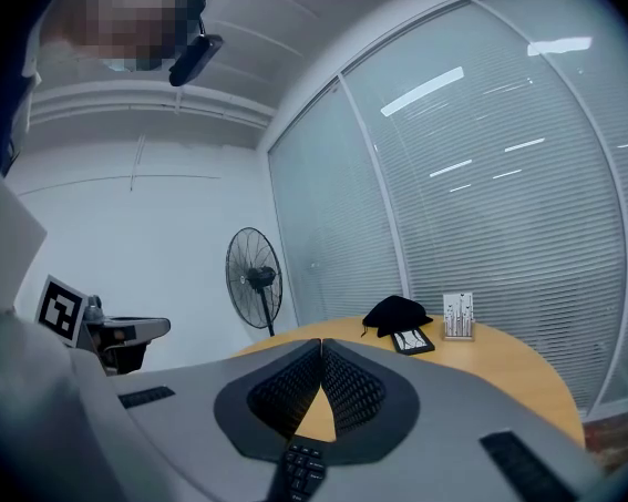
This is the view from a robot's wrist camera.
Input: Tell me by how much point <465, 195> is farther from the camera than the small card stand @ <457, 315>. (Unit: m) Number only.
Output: 0.151
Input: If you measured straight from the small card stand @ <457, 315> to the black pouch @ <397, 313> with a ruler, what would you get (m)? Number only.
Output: 0.247
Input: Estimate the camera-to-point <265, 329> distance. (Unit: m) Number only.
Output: 1.536
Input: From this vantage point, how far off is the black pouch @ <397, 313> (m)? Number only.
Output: 0.611
